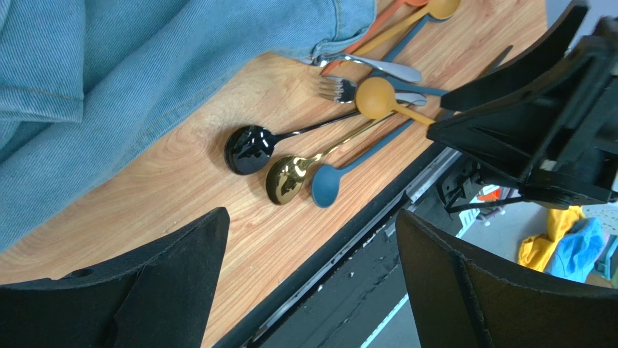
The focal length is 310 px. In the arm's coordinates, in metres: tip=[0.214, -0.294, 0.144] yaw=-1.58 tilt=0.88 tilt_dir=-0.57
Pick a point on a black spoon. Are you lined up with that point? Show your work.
Black spoon: pixel (252, 141)
Going straight down, the gripper lands at: (225, 175)
Error right in the image ≈ 0.016 m
Error up in the image ≈ 0.029 m
Image right, in the arm's axes = (cos(yaw), sin(yaw)) = (cos(-1.58), sin(-1.58)) = (-0.009, -1.000)
Image up, in the arm's axes = (-sin(yaw), cos(yaw)) = (1.000, -0.009)
Move = error right × image right + error up × image up = 0.016 × (-0.009, -1.000) + 0.029 × (1.000, -0.009) = (0.029, -0.016) m
Goal = tip + move = (0.214, -0.294) + (0.029, -0.016) = (0.243, -0.310) m
Length of the move = √(0.029² + (-0.016)²) = 0.033 m
Lined up (within 0.02 m)? 0.033 ≥ 0.02, so no
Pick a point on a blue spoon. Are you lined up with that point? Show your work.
Blue spoon: pixel (327, 177)
Going straight down, the gripper lands at: (225, 175)
Error right in the image ≈ 0.100 m
Error up in the image ≈ -0.008 m
Image right, in the arm's axes = (cos(yaw), sin(yaw)) = (cos(-1.58), sin(-1.58)) = (-0.009, -1.000)
Image up, in the arm's axes = (-sin(yaw), cos(yaw)) = (1.000, -0.009)
Move = error right × image right + error up × image up = 0.100 × (-0.009, -1.000) + (-0.008) × (1.000, -0.009) = (-0.009, -0.100) m
Goal = tip + move = (0.214, -0.294) + (-0.009, -0.100) = (0.205, -0.394) m
Length of the move = √((-0.009)² + (-0.100)²) = 0.100 m
Lined up (within 0.02 m)? 0.100 ≥ 0.02, so no
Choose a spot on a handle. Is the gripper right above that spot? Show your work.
Handle: pixel (376, 148)
Going straight down, the gripper lands at: (225, 175)
Error right in the image ≈ 0.170 m
Error up in the image ≈ 0.018 m
Image right, in the arm's axes = (cos(yaw), sin(yaw)) = (cos(-1.58), sin(-1.58)) = (-0.009, -1.000)
Image up, in the arm's axes = (-sin(yaw), cos(yaw)) = (1.000, -0.009)
Move = error right × image right + error up × image up = 0.170 × (-0.009, -1.000) + 0.018 × (1.000, -0.009) = (0.016, -0.170) m
Goal = tip + move = (0.214, -0.294) + (0.016, -0.170) = (0.230, -0.464) m
Length of the move = √(0.016² + (-0.170)²) = 0.171 m
Lined up (within 0.02 m)? 0.171 ≥ 0.02, so no
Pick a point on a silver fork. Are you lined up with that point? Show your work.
Silver fork: pixel (338, 87)
Going straight down, the gripper lands at: (225, 175)
Error right in the image ≈ 0.112 m
Error up in the image ≈ 0.079 m
Image right, in the arm's axes = (cos(yaw), sin(yaw)) = (cos(-1.58), sin(-1.58)) = (-0.009, -1.000)
Image up, in the arm's axes = (-sin(yaw), cos(yaw)) = (1.000, -0.009)
Move = error right × image right + error up × image up = 0.112 × (-0.009, -1.000) + 0.079 × (1.000, -0.009) = (0.078, -0.113) m
Goal = tip + move = (0.214, -0.294) + (0.078, -0.113) = (0.292, -0.407) m
Length of the move = √(0.078² + (-0.113)²) = 0.137 m
Lined up (within 0.02 m)? 0.137 ≥ 0.02, so no
